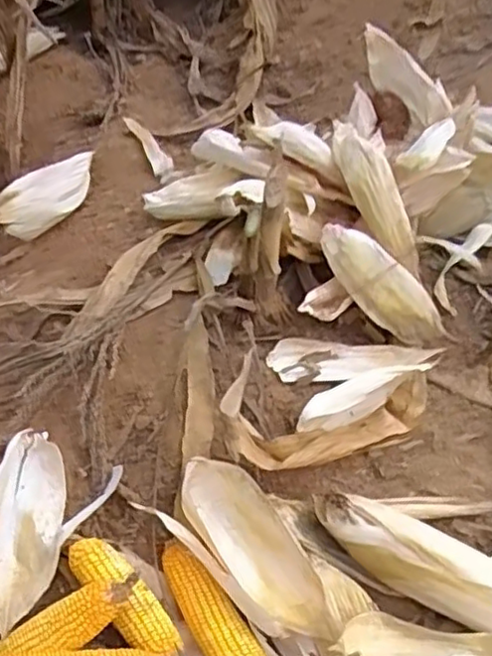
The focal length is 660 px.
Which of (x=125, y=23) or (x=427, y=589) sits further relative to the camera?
(x=125, y=23)

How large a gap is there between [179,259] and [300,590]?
484mm

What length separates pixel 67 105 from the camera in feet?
4.005

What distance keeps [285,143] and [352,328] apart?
26.6cm

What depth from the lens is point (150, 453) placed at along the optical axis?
30.24 inches

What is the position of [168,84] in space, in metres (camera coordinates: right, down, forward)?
(-0.163, -0.461, 1.376)

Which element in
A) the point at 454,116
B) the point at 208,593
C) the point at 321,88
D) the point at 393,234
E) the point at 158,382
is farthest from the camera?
the point at 321,88

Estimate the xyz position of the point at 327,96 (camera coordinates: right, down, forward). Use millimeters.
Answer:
(136, -415, 1363)

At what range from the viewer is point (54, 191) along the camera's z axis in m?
1.021

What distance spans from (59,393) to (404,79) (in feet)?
2.267

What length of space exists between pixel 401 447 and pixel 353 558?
190 millimetres

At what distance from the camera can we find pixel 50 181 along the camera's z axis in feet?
3.349

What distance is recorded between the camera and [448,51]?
138.8cm

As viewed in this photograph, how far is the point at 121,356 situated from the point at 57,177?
372mm

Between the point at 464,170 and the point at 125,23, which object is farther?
the point at 125,23

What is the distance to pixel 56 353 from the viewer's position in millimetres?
772

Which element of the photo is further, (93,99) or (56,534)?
(93,99)

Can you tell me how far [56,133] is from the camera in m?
1.190

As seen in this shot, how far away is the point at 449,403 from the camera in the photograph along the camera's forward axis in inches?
36.86

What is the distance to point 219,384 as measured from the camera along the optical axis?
0.824m

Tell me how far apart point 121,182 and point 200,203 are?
17.9 centimetres

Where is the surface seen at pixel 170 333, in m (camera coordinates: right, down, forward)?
(-0.101, 0.011, 0.863)

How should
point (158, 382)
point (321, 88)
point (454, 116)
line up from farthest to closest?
point (321, 88) → point (454, 116) → point (158, 382)
